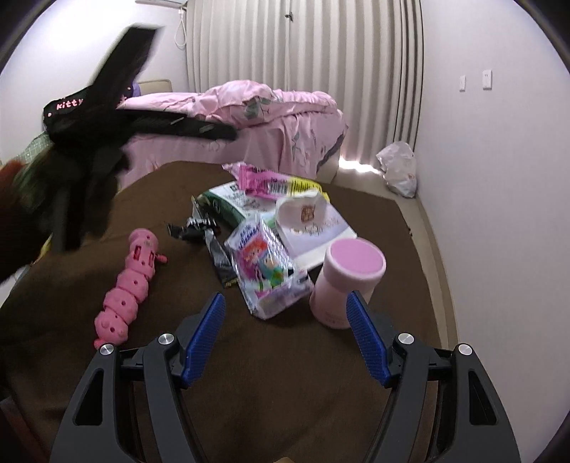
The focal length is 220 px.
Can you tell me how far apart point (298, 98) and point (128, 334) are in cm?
81.1

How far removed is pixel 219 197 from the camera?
0.287 metres

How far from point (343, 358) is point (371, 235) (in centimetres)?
20.3

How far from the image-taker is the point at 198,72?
2.036m

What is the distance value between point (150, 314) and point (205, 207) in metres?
0.184

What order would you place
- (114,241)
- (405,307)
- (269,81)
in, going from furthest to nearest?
(269,81) > (114,241) > (405,307)

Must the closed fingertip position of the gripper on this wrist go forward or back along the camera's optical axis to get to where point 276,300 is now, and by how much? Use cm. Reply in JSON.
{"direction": "forward", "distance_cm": 4.8}

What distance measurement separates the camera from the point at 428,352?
6.1 centimetres

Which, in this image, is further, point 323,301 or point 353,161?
point 353,161

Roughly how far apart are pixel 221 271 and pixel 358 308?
156 millimetres

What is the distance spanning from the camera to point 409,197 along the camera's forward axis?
1.562 metres

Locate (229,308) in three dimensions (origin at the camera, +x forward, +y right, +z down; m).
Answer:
(0.188, -0.051, 0.063)

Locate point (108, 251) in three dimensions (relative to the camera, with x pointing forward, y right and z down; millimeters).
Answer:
(217, -230, 16)

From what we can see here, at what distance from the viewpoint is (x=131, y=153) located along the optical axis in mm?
681

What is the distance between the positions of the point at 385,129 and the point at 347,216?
6.605 ft

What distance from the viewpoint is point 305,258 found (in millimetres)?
217

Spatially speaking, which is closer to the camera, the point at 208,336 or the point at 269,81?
the point at 208,336

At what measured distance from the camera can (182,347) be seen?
0.225 ft

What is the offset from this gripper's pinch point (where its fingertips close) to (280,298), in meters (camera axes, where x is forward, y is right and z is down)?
(0.048, -0.005, 0.012)

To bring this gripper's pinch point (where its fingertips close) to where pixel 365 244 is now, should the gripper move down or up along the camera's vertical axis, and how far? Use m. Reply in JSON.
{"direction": "up", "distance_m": 0.032}

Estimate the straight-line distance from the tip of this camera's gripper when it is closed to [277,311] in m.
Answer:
0.055

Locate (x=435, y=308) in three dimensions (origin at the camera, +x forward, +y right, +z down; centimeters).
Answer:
(73.6, 63.2, 29.2)

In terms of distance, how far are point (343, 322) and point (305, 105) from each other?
766 millimetres

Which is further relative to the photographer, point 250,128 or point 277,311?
point 250,128

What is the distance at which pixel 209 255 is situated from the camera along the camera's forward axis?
0.791ft

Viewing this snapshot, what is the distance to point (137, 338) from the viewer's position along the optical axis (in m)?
0.145

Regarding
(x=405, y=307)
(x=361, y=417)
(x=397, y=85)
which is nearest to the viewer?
(x=361, y=417)
